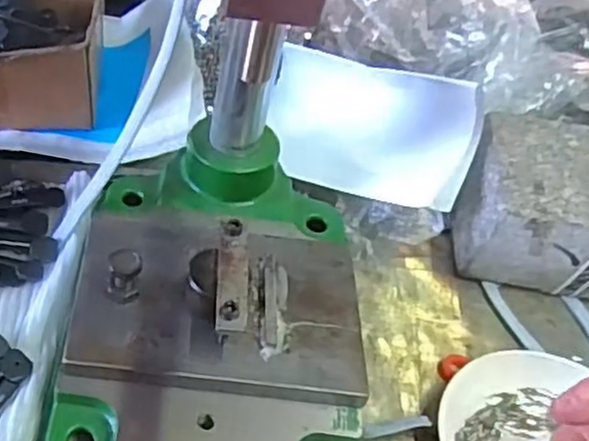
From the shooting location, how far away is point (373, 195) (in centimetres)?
46.6

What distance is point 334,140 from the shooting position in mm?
483

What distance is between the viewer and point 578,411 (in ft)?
1.058

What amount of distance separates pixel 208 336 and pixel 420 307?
6.37 inches

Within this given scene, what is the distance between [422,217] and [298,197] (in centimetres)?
7.7

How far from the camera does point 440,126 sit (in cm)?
46.6

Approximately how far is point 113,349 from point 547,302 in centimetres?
29.1

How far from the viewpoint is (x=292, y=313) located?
0.363 metres

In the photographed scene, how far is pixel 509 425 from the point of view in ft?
1.319

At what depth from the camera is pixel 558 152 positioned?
47.9cm

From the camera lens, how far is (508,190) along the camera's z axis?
1.463 feet

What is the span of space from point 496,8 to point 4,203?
0.345m

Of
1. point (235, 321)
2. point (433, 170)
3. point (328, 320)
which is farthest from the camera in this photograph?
point (433, 170)

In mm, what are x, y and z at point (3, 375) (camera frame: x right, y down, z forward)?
(-154, 83, 336)

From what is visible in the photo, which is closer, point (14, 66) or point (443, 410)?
point (443, 410)

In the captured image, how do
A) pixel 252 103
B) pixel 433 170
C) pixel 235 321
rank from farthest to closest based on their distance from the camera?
pixel 433 170 > pixel 252 103 > pixel 235 321

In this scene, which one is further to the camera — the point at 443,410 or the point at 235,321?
the point at 443,410

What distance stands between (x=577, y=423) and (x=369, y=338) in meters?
0.130

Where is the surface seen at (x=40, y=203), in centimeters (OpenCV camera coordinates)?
(-16.5, -1.1, 42.3)

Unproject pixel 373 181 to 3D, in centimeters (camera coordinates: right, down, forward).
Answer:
(4.7, -2.4, 47.0)

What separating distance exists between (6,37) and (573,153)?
379 millimetres

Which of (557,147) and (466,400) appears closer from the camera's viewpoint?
(466,400)

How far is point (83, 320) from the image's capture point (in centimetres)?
33.2
